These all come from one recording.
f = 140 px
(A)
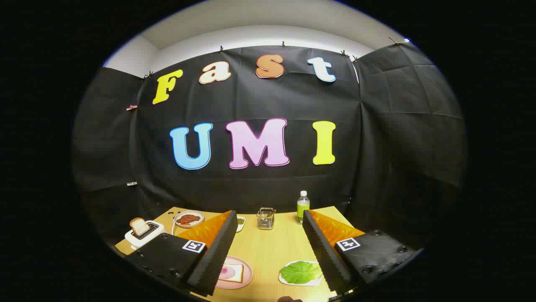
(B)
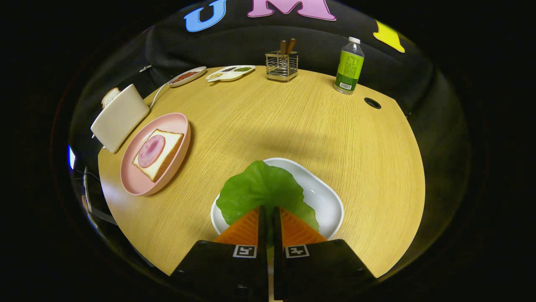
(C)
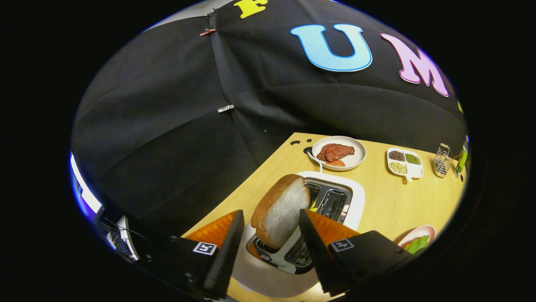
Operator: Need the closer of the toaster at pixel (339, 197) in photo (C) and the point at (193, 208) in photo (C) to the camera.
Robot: The toaster at pixel (339, 197) in photo (C), by the look of it.
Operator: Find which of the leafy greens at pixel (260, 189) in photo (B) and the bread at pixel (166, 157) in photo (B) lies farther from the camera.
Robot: It would be the bread.
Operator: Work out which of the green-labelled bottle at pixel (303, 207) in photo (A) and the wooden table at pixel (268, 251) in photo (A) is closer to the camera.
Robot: The wooden table, it seems.
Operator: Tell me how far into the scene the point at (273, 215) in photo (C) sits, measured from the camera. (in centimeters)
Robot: The camera is 11.3 cm from the point at (273, 215) in photo (C).
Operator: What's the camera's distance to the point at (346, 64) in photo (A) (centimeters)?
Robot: Somewhere near 76.3 cm.
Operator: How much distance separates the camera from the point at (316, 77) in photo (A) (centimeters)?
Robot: About 76.9 cm from the camera.
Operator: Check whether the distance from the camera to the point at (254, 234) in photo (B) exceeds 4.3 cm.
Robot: yep
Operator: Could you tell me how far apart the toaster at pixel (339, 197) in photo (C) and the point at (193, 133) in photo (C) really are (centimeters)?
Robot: Straight line: 70.3 cm.
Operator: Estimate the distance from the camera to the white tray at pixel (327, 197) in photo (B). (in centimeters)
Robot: Looks like 14.8 cm.
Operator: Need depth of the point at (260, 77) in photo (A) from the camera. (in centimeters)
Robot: Depth: 74.9 cm.
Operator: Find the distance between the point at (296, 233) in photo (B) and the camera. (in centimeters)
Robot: Looks like 8.8 cm.
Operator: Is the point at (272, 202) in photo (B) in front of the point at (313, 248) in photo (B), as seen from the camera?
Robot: nope
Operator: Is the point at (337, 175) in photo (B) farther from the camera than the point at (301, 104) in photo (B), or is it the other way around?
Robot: Probably the point at (301, 104) in photo (B).
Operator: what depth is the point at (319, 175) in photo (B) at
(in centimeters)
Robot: Around 17.8 cm.
